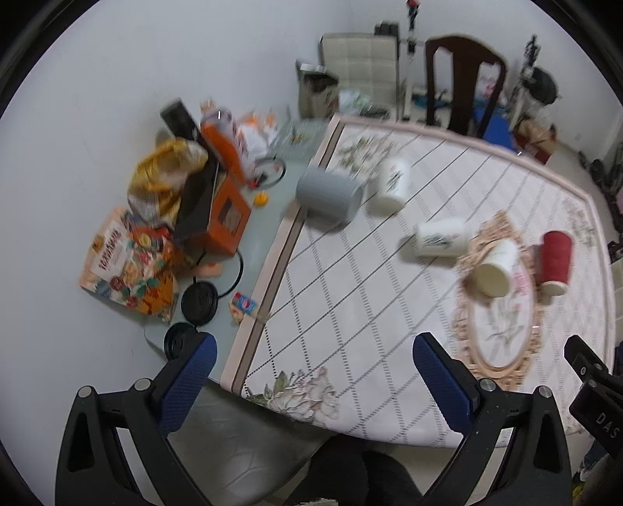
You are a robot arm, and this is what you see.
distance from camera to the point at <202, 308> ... 405 millimeters
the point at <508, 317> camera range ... 305 millimeters
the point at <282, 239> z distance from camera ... 445 millimeters
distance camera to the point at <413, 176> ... 453 millimeters
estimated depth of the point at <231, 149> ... 430 millimeters
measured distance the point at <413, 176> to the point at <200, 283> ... 488 millimeters
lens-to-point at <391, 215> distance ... 424 millimeters
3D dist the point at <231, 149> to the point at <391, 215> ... 344 millimeters
